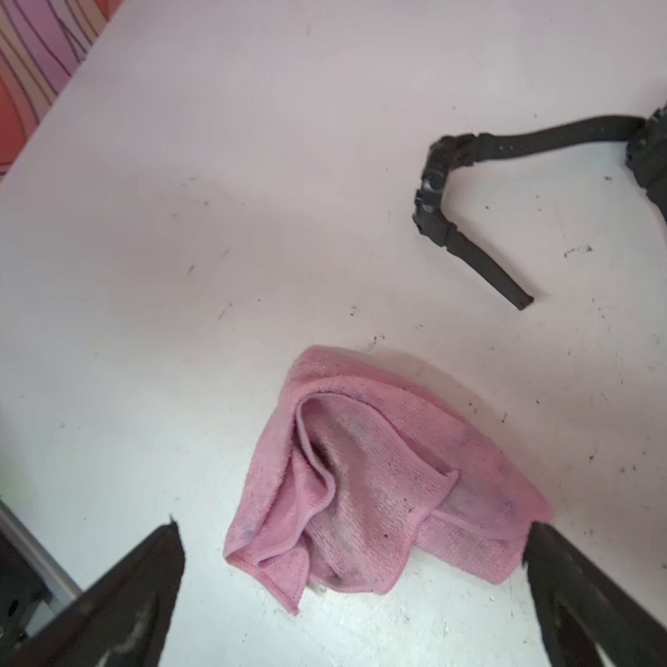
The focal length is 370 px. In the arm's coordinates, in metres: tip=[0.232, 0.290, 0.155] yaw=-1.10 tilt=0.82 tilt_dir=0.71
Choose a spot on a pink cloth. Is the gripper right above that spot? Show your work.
Pink cloth: pixel (373, 476)
Where the gripper would land: (415, 504)
Error right in the image ≈ -0.022 m
Error up in the image ≈ 0.014 m
Image right, in the arm's axes = (cos(yaw), sin(yaw)) = (cos(-1.10), sin(-1.10)) = (0.454, -0.891)
Image up, in the arm's axes = (-sin(yaw), cos(yaw)) = (0.891, 0.454)
Move = error right × image right + error up × image up = -0.022 × (0.454, -0.891) + 0.014 × (0.891, 0.454) = (0.002, 0.026) m
Target = tip + move = (0.232, 0.290) + (0.002, 0.026) = (0.234, 0.316) m
Distance to move = √(0.002² + 0.026²) = 0.026 m
Lined up (within 0.02 m)? 0.026 ≥ 0.02, so no
